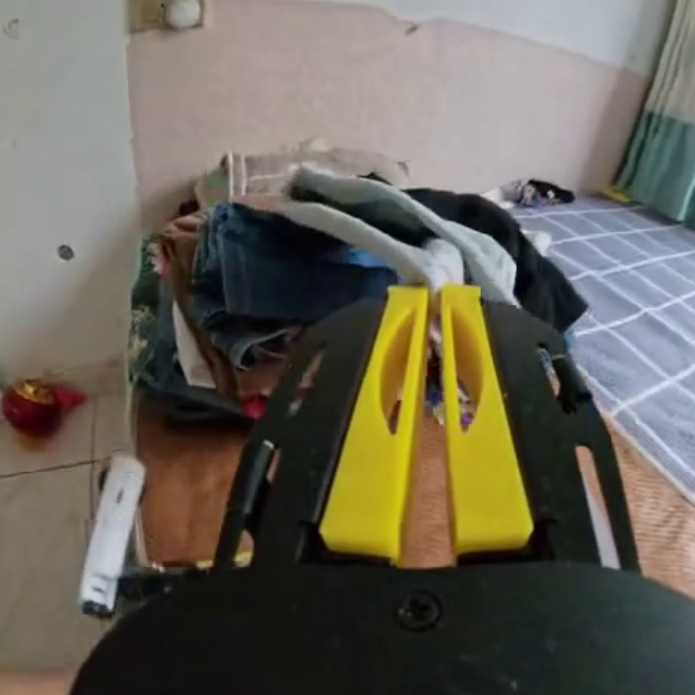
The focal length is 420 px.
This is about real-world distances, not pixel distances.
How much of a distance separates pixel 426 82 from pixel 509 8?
45.3 centimetres

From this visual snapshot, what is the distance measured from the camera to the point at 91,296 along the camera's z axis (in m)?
1.474

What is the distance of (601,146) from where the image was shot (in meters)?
1.629

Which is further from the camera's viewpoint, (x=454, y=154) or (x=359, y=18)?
(x=454, y=154)

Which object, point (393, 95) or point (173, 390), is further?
point (393, 95)

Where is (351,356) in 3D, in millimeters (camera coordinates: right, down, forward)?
(1, 2, 96)

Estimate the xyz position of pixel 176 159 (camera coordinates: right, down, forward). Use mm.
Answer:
(-598, -593, 1276)

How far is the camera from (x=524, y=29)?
3.933 ft

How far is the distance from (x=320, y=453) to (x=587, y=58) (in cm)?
202.9

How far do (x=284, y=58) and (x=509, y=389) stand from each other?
1.428 meters

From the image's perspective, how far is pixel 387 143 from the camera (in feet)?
4.645

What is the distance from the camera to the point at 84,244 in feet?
4.426

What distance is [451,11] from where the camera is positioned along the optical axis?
3.696 feet

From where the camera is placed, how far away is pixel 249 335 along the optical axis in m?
0.486

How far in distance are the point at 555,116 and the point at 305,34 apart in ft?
3.706

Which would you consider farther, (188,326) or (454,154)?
(454,154)

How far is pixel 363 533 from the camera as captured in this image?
0.217 ft

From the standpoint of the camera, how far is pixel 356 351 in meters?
0.097

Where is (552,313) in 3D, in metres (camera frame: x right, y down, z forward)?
(0.350, -0.054, 0.654)

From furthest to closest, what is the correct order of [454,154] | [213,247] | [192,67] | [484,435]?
1. [454,154]
2. [192,67]
3. [213,247]
4. [484,435]

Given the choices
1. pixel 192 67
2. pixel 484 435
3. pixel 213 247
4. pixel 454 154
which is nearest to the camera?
pixel 484 435

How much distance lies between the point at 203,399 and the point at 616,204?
1.987m

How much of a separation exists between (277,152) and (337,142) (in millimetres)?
214
